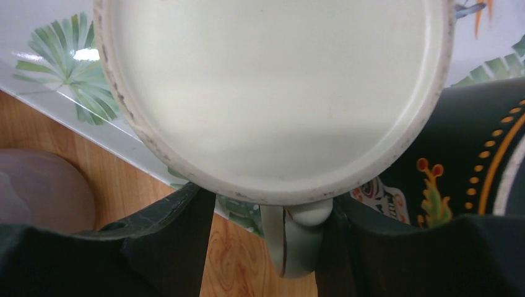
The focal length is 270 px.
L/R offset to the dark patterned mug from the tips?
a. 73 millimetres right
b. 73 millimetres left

a

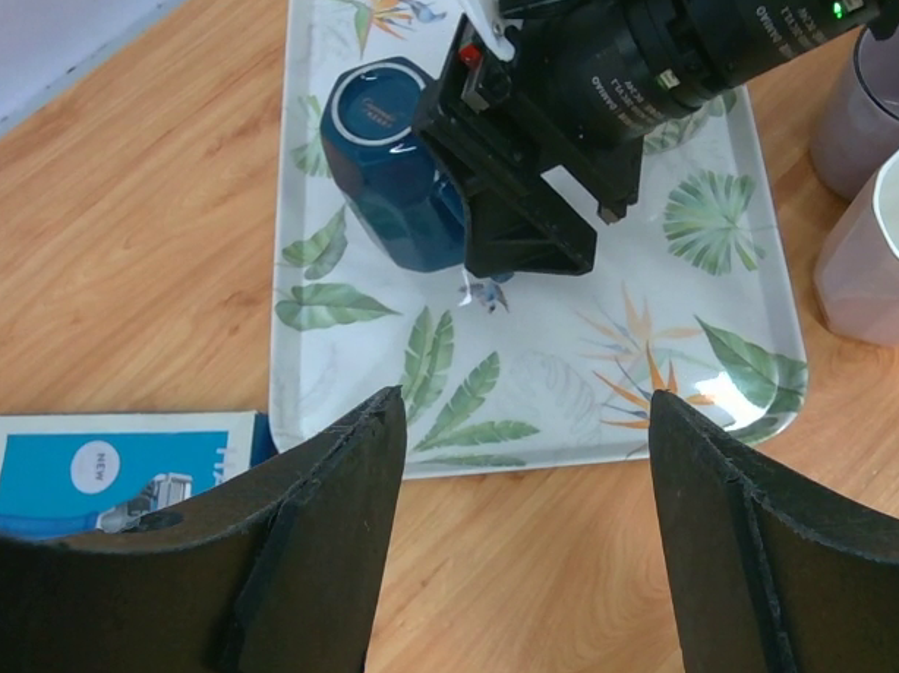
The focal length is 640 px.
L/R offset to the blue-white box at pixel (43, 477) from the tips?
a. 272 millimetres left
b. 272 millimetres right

a

